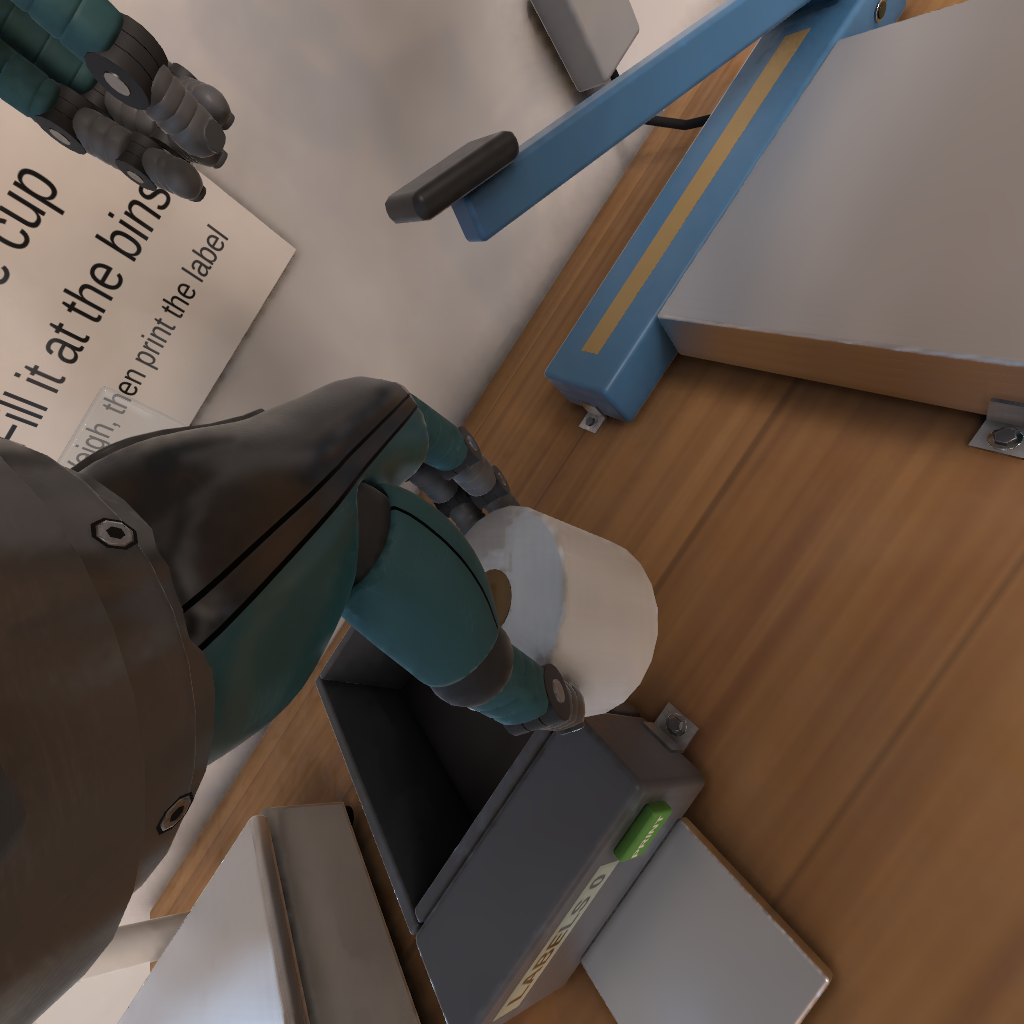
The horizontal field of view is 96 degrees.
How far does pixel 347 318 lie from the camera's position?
1.439ft

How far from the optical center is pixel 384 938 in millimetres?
333

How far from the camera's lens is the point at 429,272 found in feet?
1.52

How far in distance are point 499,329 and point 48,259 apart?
0.38 m

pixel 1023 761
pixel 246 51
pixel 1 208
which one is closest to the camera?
pixel 1023 761

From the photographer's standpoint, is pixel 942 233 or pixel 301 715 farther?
pixel 301 715

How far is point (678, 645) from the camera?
0.30m

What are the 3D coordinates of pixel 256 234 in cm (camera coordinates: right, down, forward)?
(-20.5, -22.3, 37.1)

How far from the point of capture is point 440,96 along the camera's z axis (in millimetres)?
408

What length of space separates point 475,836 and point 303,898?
18.4 cm

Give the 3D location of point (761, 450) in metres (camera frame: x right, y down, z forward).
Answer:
(0.169, -0.042, 0.314)

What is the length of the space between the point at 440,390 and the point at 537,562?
1.311ft

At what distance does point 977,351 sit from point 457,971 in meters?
0.38

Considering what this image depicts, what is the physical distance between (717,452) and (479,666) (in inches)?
11.24

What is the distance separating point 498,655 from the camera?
110 millimetres

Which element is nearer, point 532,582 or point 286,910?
point 532,582

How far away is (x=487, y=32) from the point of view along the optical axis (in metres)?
0.41

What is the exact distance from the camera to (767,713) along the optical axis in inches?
10.11

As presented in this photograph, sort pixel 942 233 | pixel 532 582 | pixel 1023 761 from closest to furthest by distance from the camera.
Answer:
pixel 532 582, pixel 1023 761, pixel 942 233

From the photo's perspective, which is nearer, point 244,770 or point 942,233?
point 942,233

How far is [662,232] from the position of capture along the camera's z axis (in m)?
0.38

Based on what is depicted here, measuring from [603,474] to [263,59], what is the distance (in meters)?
0.40

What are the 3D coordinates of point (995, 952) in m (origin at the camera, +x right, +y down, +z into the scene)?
(0.190, 0.173, 0.182)
